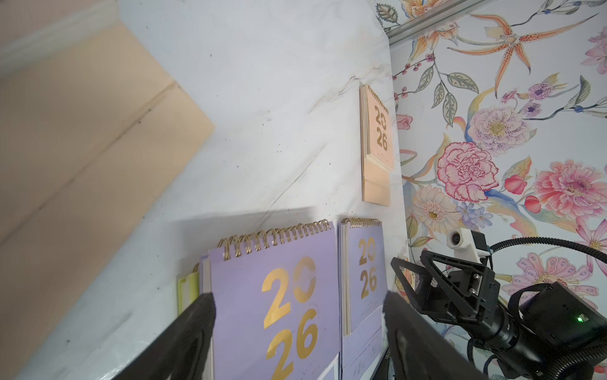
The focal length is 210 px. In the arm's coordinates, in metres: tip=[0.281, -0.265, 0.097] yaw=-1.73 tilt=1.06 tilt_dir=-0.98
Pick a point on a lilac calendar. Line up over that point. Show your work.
Lilac calendar: pixel (272, 284)
Going straight down, the gripper lands at: (226, 284)
Error right in the image: about 0.040 m
Error up in the image: about -0.008 m
Image right, in the arm's axes = (cos(yaw), sin(yaw)) = (cos(-1.73), sin(-1.73)) = (-0.159, -0.987)
Image up, in the arm's axes = (-sin(yaw), cos(yaw)) = (0.987, -0.159)
Move = error right * image right + error up * image up = 0.040 * (-0.159, -0.987) + (-0.008) * (0.987, -0.159) = (-0.014, -0.038) m
New position = tip + move = (0.281, -0.265) + (-0.014, -0.038) = (0.267, -0.303) m
Length of the move = sqrt((-0.014)^2 + (-0.038)^2) = 0.040 m
Already lined up (within 0.02 m)? 0.040 >= 0.02, so no
